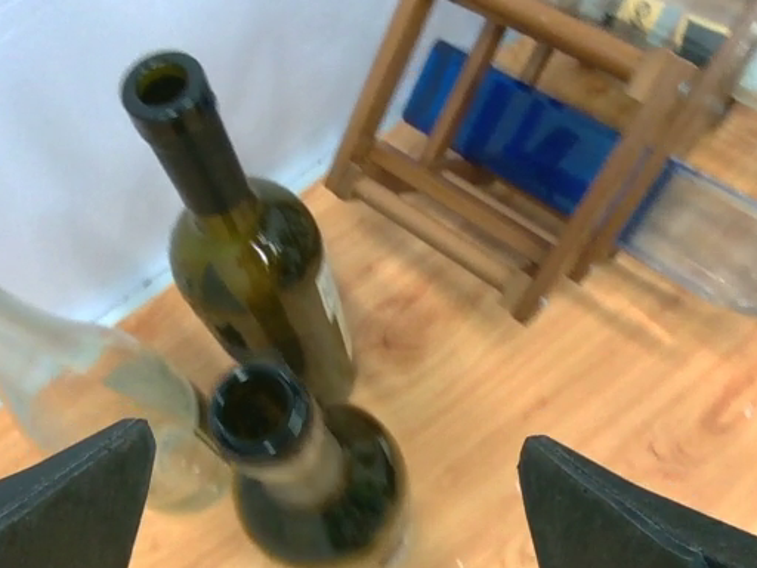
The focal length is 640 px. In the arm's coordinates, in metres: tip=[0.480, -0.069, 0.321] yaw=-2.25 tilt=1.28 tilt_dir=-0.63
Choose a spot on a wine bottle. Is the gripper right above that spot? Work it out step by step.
Wine bottle: pixel (314, 451)
Spot straight below the gripper: (381, 519)
Error right in the picture: about -0.011 m
Error up in the picture: about 0.006 m
Picture right, in the arm's axes = (cos(yaw), sin(yaw)) = (cos(-2.25), sin(-2.25)) = (-0.628, -0.778)
Picture up, in the arm's axes = (-sin(yaw), cos(yaw)) = (0.778, -0.628)
Move = error right * picture right + error up * picture up = -0.011 * (-0.628, -0.778) + 0.006 * (0.778, -0.628) = (0.012, 0.005) m
Target = tip + move = (0.480, -0.069) + (0.012, 0.005) = (0.492, -0.064) m
Length of the move = sqrt(0.012^2 + 0.005^2) = 0.013 m
Lined up (within 0.02 m)? 0.013 < 0.02, so yes
